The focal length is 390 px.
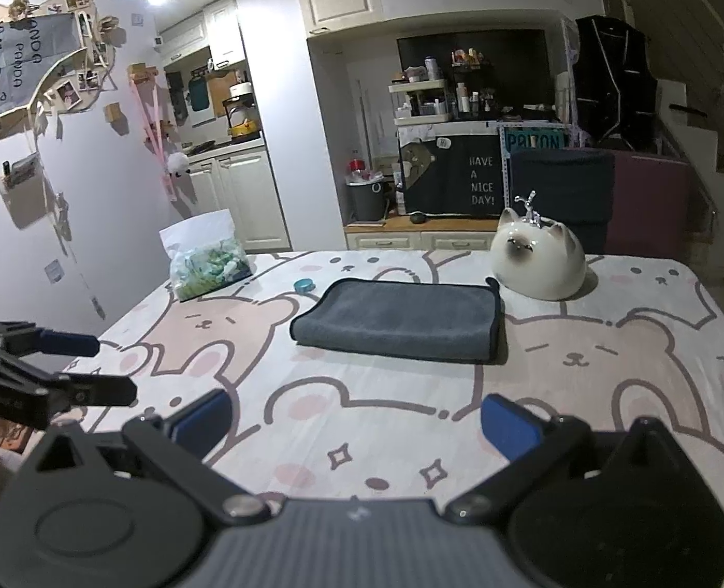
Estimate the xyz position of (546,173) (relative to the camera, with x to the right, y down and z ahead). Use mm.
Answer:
(624, -412, 1158)

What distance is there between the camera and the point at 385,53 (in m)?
2.228

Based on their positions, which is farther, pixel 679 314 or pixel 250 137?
pixel 250 137

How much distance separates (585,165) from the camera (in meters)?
1.098

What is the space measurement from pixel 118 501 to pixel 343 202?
2.521 metres

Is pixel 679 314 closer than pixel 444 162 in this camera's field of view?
Yes

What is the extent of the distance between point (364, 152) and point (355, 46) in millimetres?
789

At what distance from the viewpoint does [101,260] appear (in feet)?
3.267

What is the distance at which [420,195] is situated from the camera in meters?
2.333

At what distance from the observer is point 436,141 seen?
2114 mm

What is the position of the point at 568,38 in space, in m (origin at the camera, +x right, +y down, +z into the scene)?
(1.062, -1.328, 1.443)

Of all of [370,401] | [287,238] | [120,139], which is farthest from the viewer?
[287,238]

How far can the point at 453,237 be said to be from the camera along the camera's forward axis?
2.275 metres

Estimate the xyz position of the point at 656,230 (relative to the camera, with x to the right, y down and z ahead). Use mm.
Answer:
(1542, -350, 1564)

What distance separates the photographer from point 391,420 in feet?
1.388

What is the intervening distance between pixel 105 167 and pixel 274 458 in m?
1.088

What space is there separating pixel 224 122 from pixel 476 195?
209.8cm

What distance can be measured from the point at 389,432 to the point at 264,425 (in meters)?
0.156

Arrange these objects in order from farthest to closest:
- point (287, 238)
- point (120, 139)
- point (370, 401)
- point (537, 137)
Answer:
point (287, 238) → point (537, 137) → point (120, 139) → point (370, 401)

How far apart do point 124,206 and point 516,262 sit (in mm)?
1154

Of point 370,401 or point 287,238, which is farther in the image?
point 287,238

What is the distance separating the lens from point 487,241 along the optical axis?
2.210m

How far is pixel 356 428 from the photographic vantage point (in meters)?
0.421
